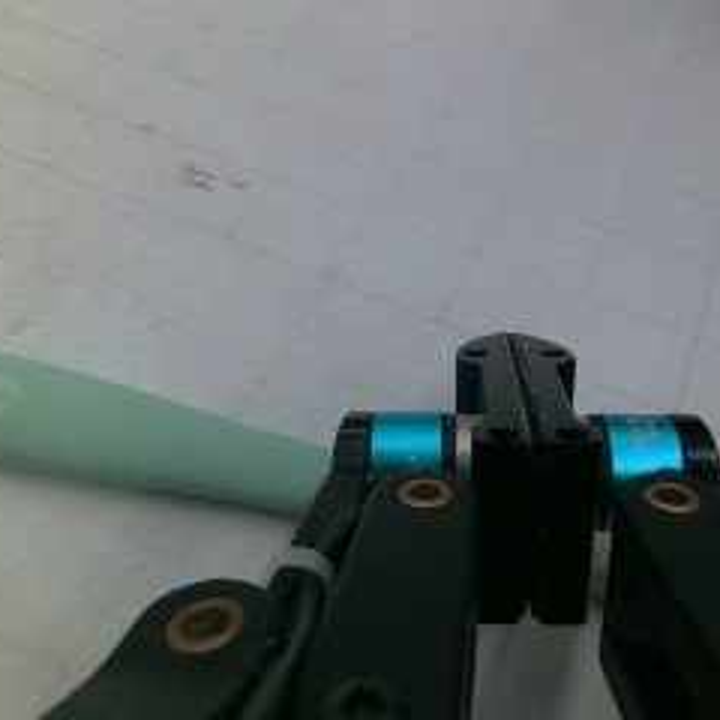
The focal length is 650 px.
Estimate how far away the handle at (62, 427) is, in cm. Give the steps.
Real size ≈ 1.7 cm
Opposite edges: (52, 473), (75, 374)
Size in the image = √((75 - 52)² + (473 - 374)²) = 102 px
Depth = focal length · real size / size in the image = 650 · 1.7 / 102 = 10.8 cm
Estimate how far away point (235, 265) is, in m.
0.132
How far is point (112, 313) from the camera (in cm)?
12.4
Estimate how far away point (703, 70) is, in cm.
17.9
